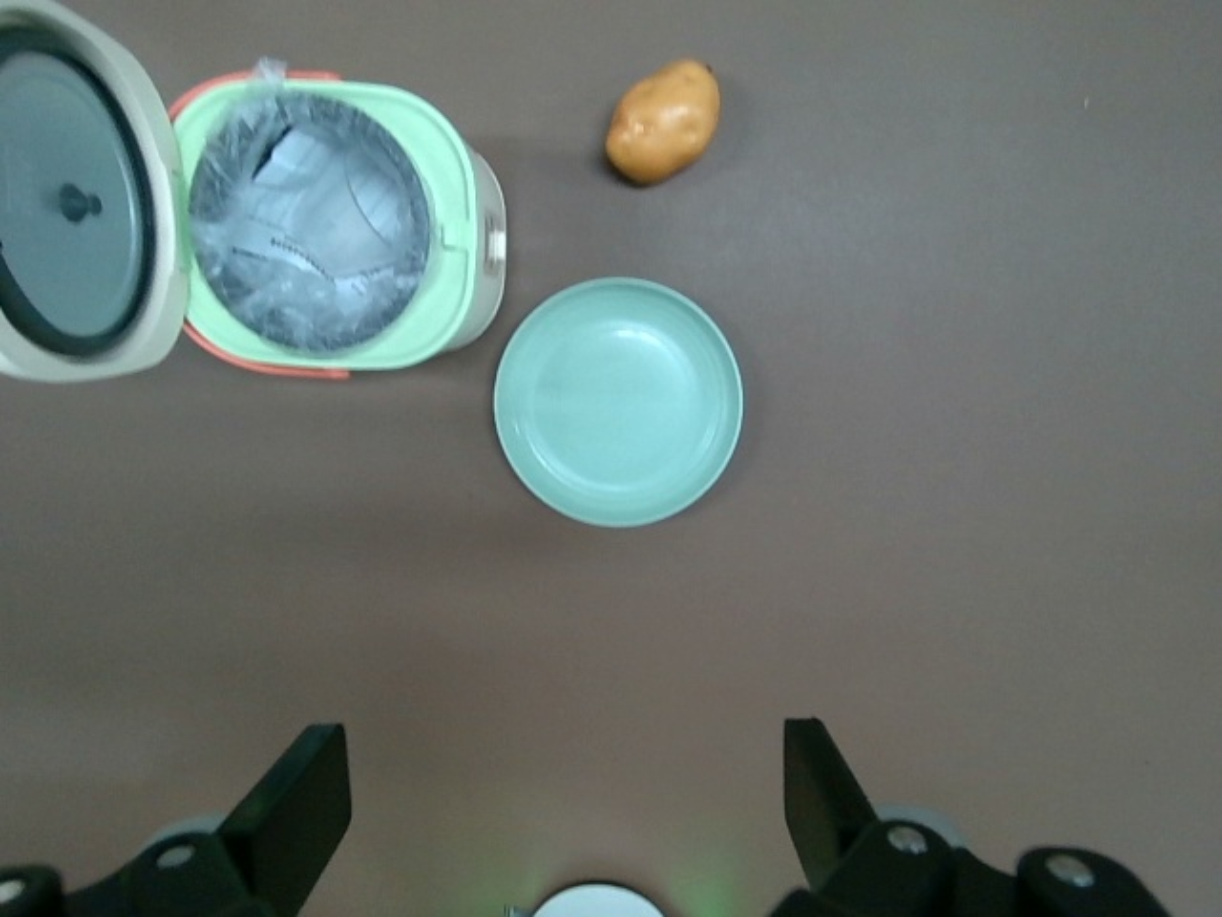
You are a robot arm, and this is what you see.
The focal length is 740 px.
range to the plate at (617, 400) ... 604 millimetres
the plate at (617, 400) width ... 198 millimetres
